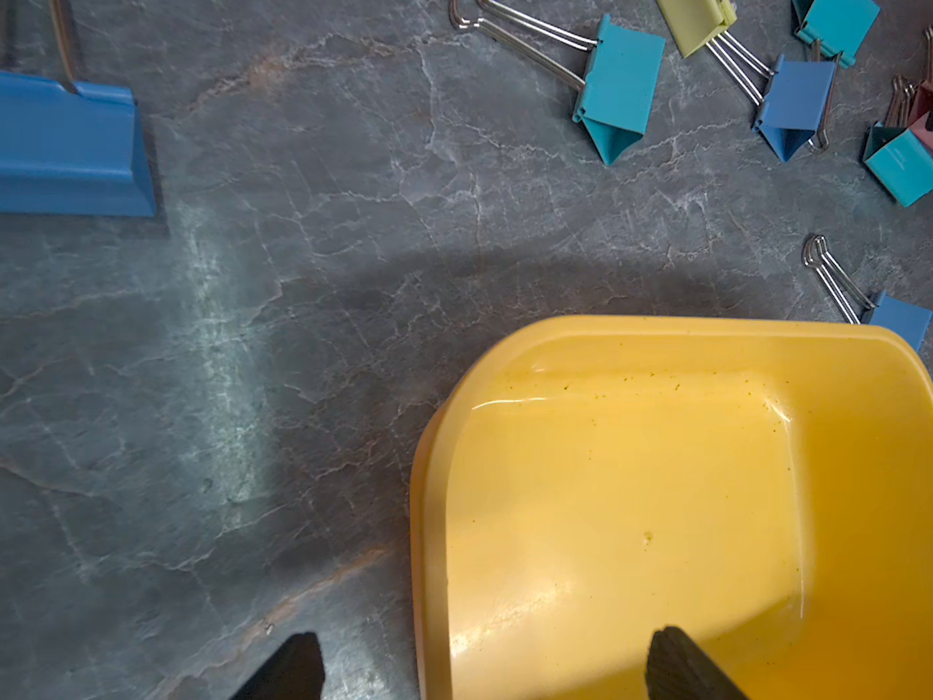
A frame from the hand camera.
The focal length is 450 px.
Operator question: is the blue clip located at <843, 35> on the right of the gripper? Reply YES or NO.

YES

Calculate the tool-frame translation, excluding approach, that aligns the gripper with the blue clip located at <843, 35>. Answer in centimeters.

22.7 right / 15.1 up

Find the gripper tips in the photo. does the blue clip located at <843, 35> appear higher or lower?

higher

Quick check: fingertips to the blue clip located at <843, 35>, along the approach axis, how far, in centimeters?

28.8

